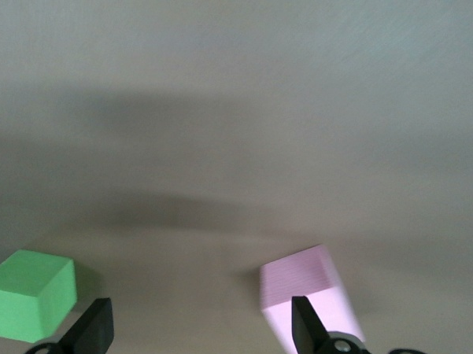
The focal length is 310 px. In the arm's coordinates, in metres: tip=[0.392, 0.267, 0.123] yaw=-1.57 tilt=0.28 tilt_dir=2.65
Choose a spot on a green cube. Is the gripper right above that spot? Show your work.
Green cube: pixel (29, 303)
Where the gripper would land: (227, 207)
Error right in the picture ≈ -0.173 m
Error up in the picture ≈ -0.075 m
Picture right, in the arm's axes = (cos(yaw), sin(yaw)) = (cos(-1.57), sin(-1.57)) = (0.001, -1.000)
Picture up, in the arm's axes = (-sin(yaw), cos(yaw)) = (1.000, 0.001)
Move = error right × picture right + error up × picture up = -0.173 × (0.001, -1.000) + (-0.075) × (1.000, 0.001) = (-0.075, 0.173) m
Target = tip + move = (0.392, 0.267) + (-0.075, 0.173) = (0.317, 0.440) m
Distance to move = √((-0.075)² + 0.173²) = 0.189 m
Lined up (within 0.02 m)? 0.189 ≥ 0.02, so no
